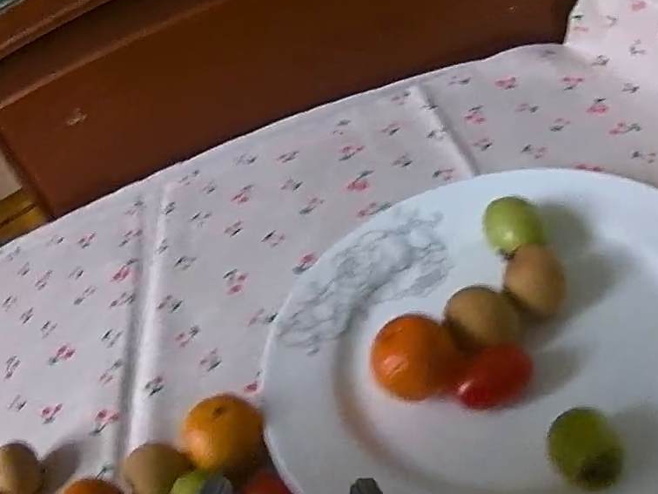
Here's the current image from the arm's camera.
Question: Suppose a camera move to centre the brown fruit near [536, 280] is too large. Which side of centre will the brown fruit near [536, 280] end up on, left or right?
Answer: left

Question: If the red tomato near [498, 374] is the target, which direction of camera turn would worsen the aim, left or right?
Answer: left

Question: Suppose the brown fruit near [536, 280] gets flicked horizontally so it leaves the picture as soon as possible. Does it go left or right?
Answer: right

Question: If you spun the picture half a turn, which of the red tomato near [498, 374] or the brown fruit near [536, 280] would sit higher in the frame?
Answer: the red tomato

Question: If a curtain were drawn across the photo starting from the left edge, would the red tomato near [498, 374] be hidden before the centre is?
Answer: no

